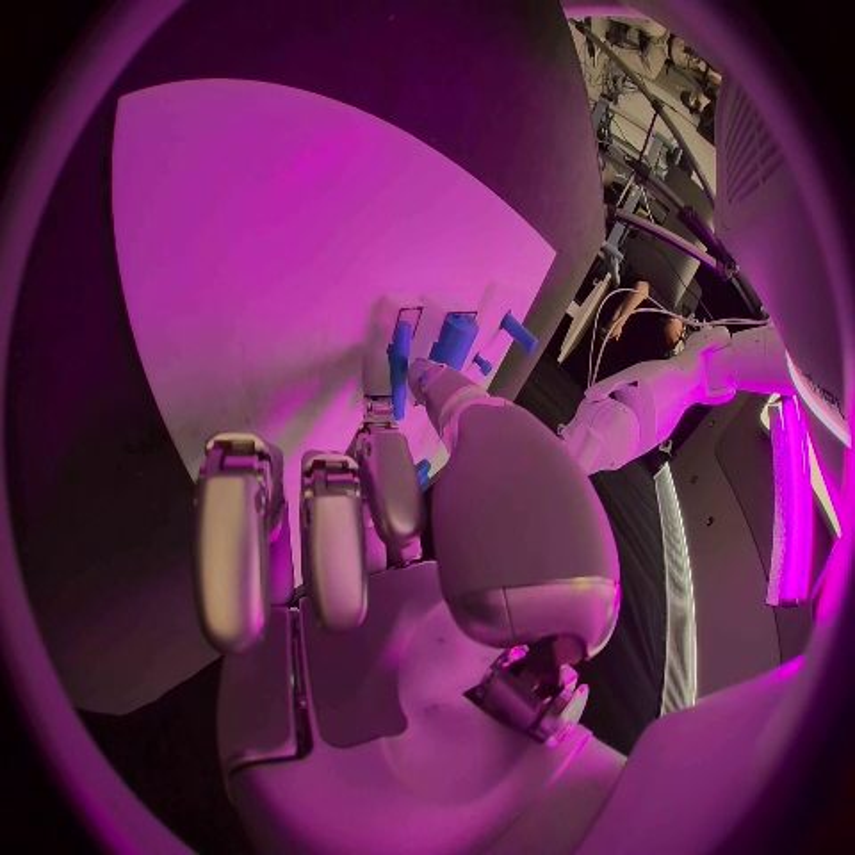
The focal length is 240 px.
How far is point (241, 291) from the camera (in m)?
0.067
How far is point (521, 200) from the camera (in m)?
0.150
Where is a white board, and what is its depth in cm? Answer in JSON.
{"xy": [268, 232], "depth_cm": 6.3}
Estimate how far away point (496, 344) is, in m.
0.277
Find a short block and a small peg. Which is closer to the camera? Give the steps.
Short block: pixel (456, 333), depth: about 14.7 cm
Small peg: pixel (515, 330), depth: about 23.7 cm
Depths: 14.7 < 23.7
Answer: short block
